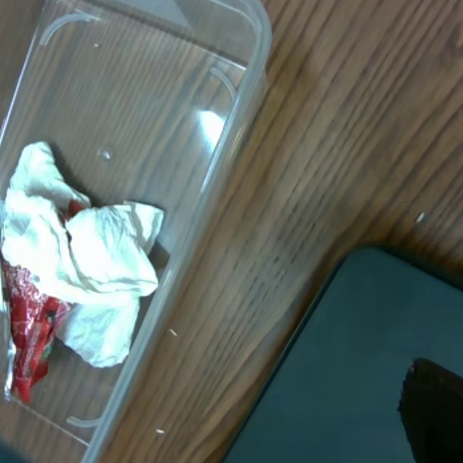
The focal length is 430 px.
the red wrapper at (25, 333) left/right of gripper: left
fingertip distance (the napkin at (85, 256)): 18.0 centimeters
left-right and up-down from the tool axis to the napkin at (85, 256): 6.7 centimeters left / 5.7 centimeters down
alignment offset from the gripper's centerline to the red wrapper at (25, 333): 11.1 centimeters left / 11.1 centimeters down
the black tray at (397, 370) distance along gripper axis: 12.3 centimeters
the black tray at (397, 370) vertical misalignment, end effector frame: 11.4 centimeters down
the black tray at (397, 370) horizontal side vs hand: right
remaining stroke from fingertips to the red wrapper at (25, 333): 15.2 centimeters
